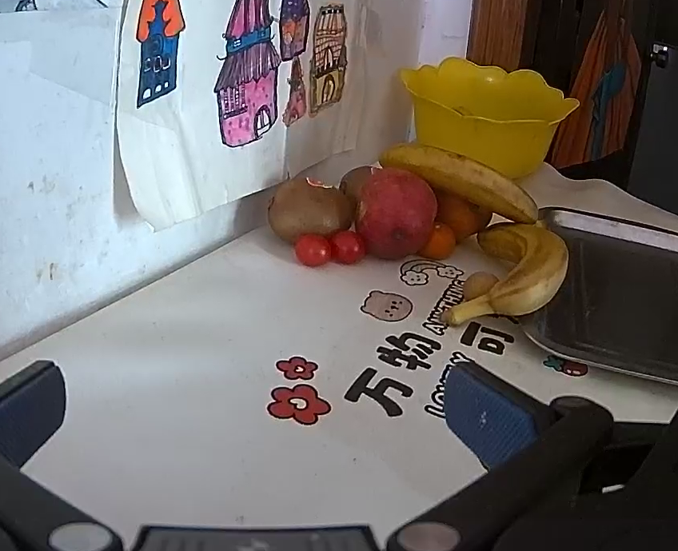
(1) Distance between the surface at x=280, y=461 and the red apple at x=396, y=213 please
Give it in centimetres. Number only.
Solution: 23.1
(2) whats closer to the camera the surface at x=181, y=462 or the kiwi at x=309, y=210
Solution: surface at x=181, y=462
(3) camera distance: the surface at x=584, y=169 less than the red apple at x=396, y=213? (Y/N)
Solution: N.
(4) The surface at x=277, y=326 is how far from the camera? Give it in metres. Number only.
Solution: 0.361
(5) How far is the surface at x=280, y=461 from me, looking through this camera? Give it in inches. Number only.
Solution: 10.3
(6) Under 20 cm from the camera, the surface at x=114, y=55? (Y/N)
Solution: N.
